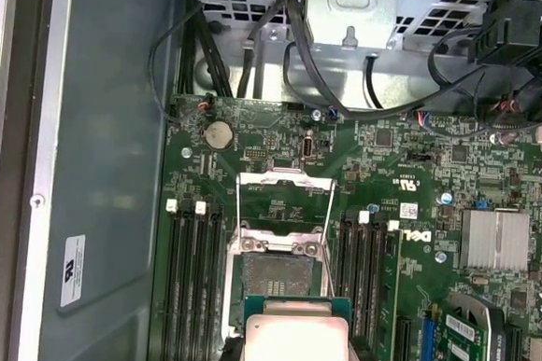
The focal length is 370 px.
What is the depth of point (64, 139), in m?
0.152
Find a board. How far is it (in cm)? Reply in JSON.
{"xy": [426, 172], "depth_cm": 27.7}
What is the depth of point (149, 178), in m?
0.259
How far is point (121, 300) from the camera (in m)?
0.223
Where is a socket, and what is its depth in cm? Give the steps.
Location: (280, 279)
Edges: (242, 274), (314, 274)
Apparent span = 314 - 242 = 72 px
Actual span ≈ 5.2 cm
Depth = focal length · actual span / apparent span = 370 · 5.2 / 72 = 26.7 cm
